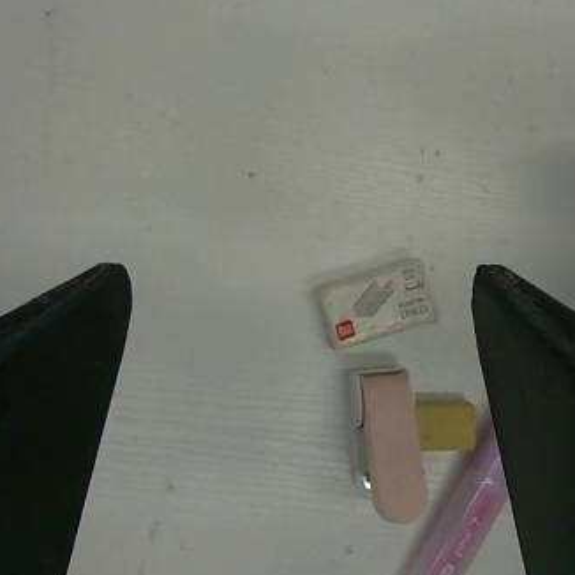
**Suppose a sheet of paper hides the photo's left half. Would most of the labelled eraser located at (381, 302) be hidden?**
no

**If y increases upward from the bottom of the image, is the y of the labelled eraser located at (381, 302) minus the y of the yellow eraser located at (448, 417) positive or negative?**
positive

**If the gripper moved a little to the right in this view, would it get closer to the yellow eraser located at (448, 417)?**
yes

